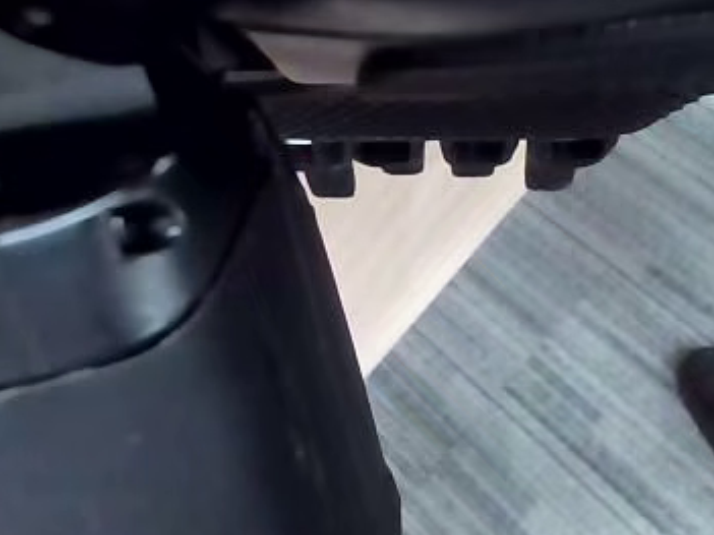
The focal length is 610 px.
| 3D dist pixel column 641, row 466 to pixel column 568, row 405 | 8.8 centimetres |
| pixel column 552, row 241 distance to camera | 67.6 centimetres |
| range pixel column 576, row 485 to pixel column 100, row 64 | 63.6 centimetres |
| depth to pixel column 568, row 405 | 61.7 centimetres |
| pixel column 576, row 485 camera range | 59.2 centimetres |
